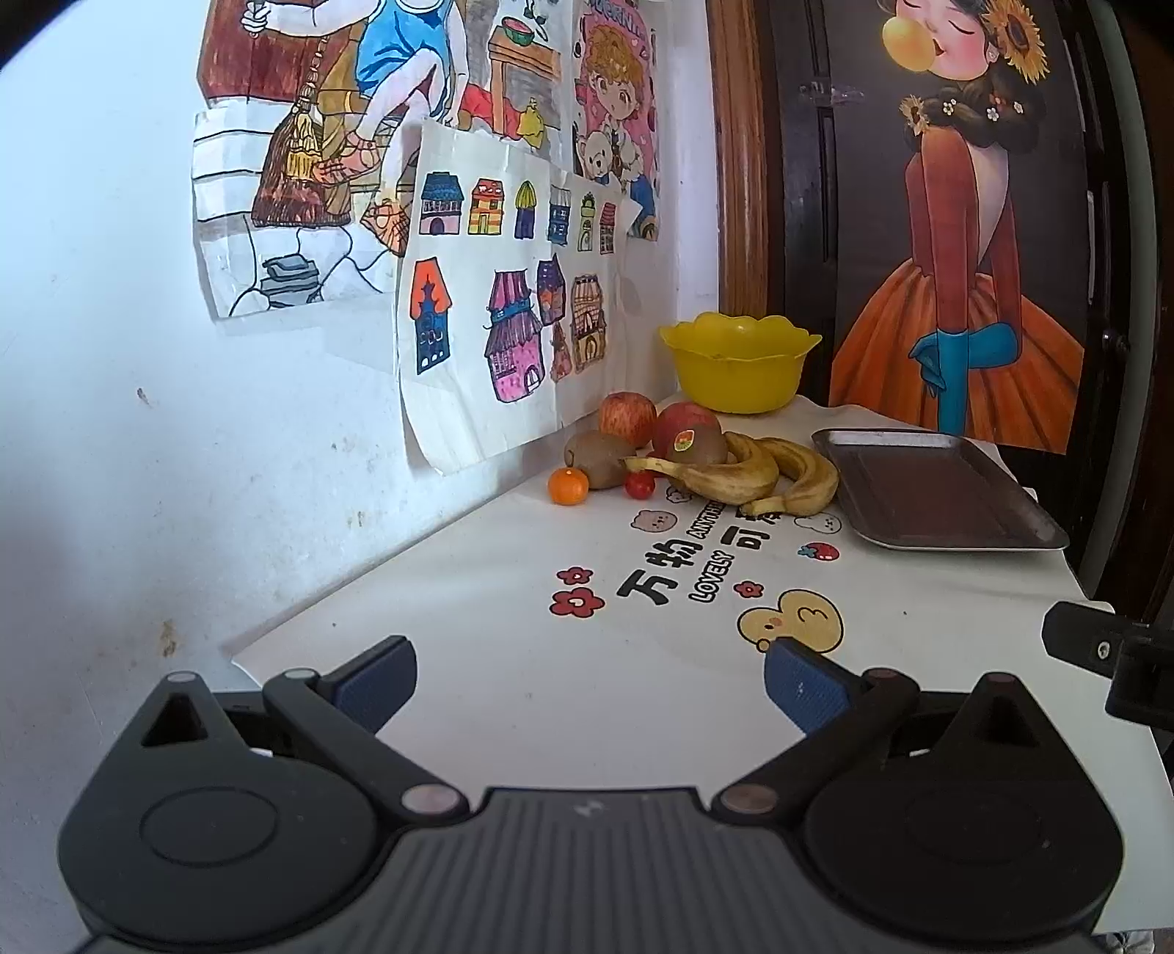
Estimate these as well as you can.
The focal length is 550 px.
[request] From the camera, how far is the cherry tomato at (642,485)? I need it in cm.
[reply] 44.8cm
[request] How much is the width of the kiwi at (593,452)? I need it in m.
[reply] 0.056m
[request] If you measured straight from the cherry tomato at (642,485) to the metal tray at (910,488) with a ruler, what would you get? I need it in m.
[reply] 0.269m
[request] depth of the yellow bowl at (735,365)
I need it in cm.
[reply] 63.2cm
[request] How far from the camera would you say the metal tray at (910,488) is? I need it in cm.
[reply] 46.3cm
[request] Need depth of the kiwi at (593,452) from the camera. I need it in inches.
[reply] 18.0in
